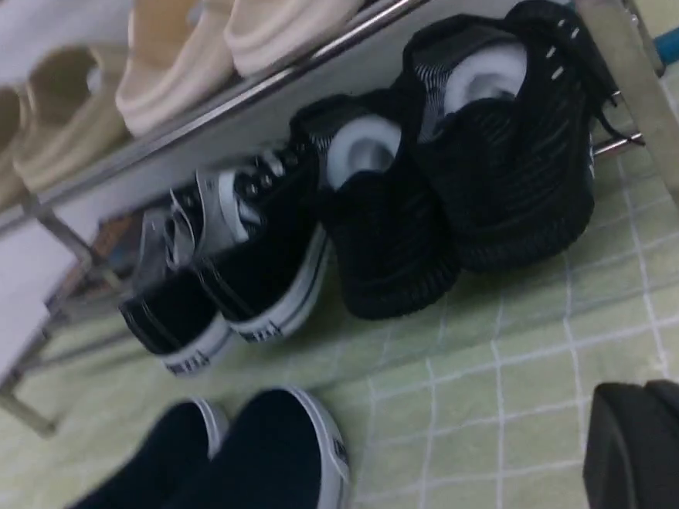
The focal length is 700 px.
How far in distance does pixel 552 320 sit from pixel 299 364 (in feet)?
0.721

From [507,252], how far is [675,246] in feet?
0.337

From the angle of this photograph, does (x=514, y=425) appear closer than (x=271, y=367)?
Yes

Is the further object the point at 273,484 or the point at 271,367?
the point at 271,367

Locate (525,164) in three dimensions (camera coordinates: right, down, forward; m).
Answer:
(0.111, -0.054, 0.419)

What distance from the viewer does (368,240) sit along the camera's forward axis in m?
0.469

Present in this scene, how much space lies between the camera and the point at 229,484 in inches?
16.20

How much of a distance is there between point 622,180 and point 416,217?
157mm

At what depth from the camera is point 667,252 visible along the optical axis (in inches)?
16.84

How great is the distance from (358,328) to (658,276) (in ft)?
0.754

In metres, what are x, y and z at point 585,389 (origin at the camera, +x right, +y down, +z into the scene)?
(0.139, 0.077, 0.395)

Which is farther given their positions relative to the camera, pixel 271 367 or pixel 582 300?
pixel 271 367

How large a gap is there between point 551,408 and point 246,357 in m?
0.312

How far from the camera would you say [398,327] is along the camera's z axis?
53.1 centimetres

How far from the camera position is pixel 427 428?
0.441m

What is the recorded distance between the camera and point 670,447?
3.77 inches

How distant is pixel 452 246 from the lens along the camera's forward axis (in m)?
0.465

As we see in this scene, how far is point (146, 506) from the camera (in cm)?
47.9

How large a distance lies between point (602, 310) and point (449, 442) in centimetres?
12.3

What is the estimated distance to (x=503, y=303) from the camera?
1.576ft

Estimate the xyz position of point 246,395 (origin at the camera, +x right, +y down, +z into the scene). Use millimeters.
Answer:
(-79, 119, 592)
